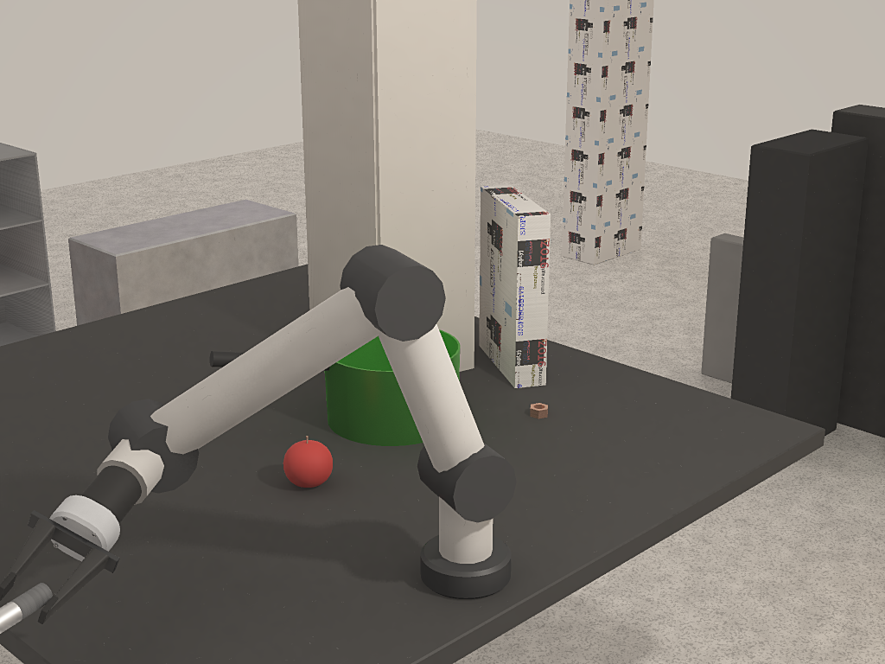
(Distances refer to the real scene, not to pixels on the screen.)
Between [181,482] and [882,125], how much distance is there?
259.0 cm

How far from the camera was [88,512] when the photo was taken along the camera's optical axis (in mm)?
1328

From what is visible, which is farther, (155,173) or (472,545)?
(155,173)

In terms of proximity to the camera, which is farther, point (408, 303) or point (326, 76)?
point (326, 76)

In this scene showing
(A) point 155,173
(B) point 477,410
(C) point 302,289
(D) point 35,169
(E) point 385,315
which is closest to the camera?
(E) point 385,315

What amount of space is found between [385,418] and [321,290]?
394 millimetres

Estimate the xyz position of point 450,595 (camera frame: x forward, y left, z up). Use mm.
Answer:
(1458, -9, -296)

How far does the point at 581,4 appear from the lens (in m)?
4.990

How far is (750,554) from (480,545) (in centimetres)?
177.1

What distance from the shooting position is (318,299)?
2168 millimetres

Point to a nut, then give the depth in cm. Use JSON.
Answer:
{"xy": [538, 411], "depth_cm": 192.8}

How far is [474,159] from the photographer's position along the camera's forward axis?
6.581 feet

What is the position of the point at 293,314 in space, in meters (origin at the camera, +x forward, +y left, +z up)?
(2.380, 0.273, 0.032)

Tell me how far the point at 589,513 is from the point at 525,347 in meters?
0.428

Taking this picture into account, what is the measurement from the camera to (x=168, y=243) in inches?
124.08

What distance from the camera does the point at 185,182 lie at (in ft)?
21.728

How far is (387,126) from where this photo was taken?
6.251 ft

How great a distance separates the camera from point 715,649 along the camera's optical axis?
106.36 inches
